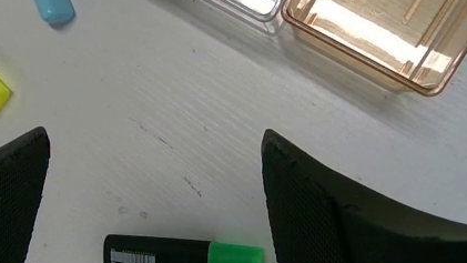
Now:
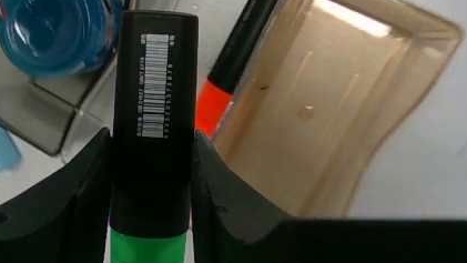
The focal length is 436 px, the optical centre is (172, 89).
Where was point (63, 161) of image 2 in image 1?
[122, 17]
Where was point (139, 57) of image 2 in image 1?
moved
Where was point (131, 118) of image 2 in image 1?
moved
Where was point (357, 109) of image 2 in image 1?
out of view
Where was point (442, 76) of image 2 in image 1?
out of view
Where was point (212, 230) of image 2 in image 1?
on the gripper
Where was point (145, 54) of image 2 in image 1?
out of view
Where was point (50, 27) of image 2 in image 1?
out of view
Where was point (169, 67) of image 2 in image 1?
out of view
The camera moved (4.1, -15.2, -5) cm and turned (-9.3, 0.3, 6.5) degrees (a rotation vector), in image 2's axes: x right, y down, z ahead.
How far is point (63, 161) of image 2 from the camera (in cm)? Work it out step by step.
Same point in image 1: (122, 17)
Lens distortion: small
Without the rotation = (122, 17) rotated by (9.3, -0.3, -6.5) degrees = (105, -52)
Parallax in y = -52 - 161 = -213 px
Pixels from centre = -52 - 89 = -141 px
Depth = (focal length * move down - pixels from centre * move ahead) / parallax = (436 * (-15.2) - (-141) * (-5)) / (-213) = (-6627.2 - 705) / (-213) = -7332.2 / (-213) = 34.4 cm
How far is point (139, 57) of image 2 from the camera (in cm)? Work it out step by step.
Same point in image 1: it moved, so can't triangulate
Depth ~ 13.0 cm
